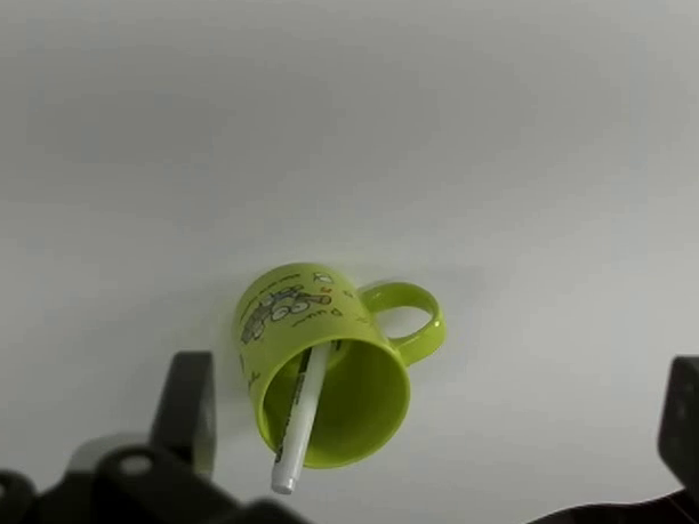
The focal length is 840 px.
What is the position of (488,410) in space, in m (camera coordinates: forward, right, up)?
(0.600, 0.097, -0.105)

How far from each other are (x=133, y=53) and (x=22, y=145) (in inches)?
3.05

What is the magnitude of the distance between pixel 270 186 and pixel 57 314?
0.15 m

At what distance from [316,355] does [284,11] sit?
188 mm

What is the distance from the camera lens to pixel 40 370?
494 mm

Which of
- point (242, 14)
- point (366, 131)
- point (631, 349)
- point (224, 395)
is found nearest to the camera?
point (242, 14)

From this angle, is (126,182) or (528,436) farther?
(528,436)

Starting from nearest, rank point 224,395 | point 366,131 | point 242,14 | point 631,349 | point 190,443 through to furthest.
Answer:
point 190,443 → point 242,14 → point 366,131 → point 224,395 → point 631,349

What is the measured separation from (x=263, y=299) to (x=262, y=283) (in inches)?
0.76

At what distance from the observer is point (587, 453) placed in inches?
25.28

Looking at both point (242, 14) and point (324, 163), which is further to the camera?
point (324, 163)

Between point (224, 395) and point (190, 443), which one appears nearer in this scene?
point (190, 443)

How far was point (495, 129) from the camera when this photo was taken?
51.0 cm

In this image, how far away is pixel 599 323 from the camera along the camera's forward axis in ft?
1.95

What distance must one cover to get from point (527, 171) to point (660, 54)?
0.10 metres

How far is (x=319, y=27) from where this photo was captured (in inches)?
17.96

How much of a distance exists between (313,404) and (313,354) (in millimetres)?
30

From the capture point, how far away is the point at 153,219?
475mm

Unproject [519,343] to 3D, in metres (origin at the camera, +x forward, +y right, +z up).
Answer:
(0.582, 0.115, -0.056)

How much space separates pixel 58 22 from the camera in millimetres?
418

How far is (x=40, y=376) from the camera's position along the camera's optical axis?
0.50 m

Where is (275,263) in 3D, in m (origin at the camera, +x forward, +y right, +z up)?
(0.508, -0.045, -0.001)

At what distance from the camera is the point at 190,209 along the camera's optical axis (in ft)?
1.57
